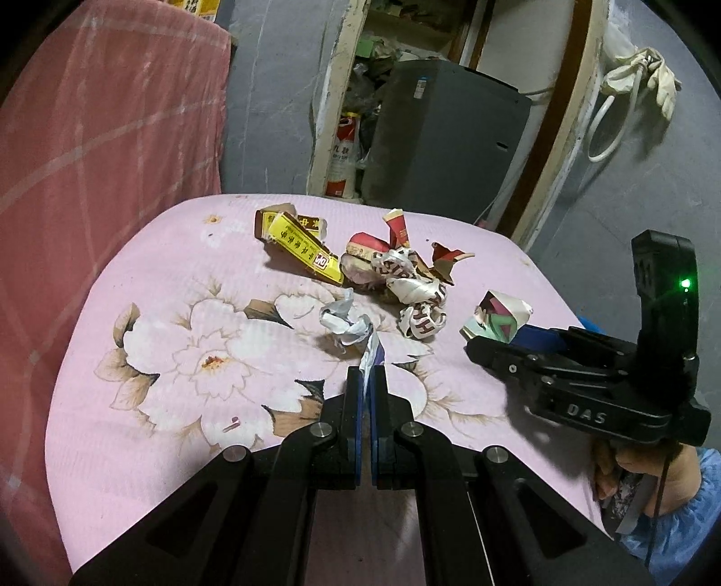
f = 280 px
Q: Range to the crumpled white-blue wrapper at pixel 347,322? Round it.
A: Along the camera's viewing axis, the crumpled white-blue wrapper at pixel 347,322 is 13cm out.
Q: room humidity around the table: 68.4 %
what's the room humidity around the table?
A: 68.4 %
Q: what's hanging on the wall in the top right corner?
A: It's a pale glove, hanging next to a white hose or cable.
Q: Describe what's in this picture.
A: A wrist view of a black gripper holding a crumpled wrapper over a pink flowered table strewn with paper scraps, with a second hand-held gripper marked DAS on the right.
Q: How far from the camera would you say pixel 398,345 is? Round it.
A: Judging by eye, pixel 398,345 is 16cm from the camera.
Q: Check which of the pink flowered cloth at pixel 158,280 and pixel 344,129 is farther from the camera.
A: Of the pink flowered cloth at pixel 158,280 and pixel 344,129, the camera is farther from pixel 344,129.
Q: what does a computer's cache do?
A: It keeps frequently used data somewhere fast so it can be fetched again quickly.
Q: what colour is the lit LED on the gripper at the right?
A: Green
